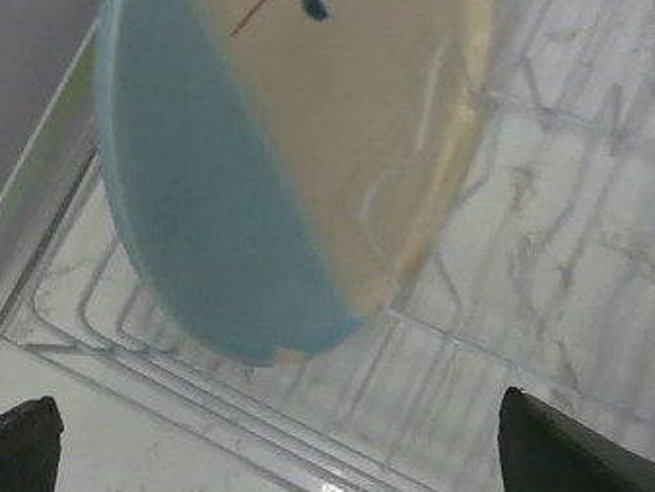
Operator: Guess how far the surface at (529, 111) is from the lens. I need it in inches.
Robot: 14.7 in
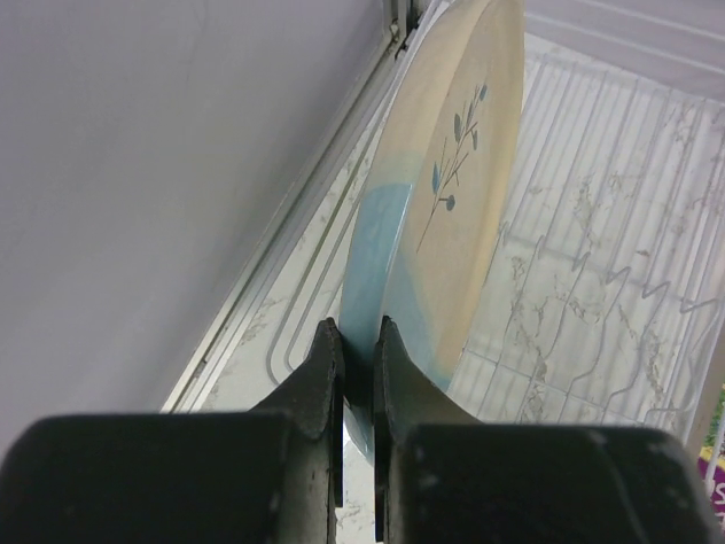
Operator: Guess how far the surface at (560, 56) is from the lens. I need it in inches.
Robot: 17.9 in
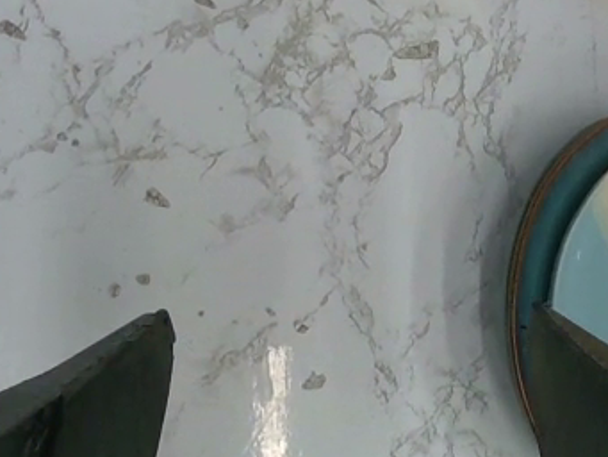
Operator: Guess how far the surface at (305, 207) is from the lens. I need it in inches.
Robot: 12.5 in
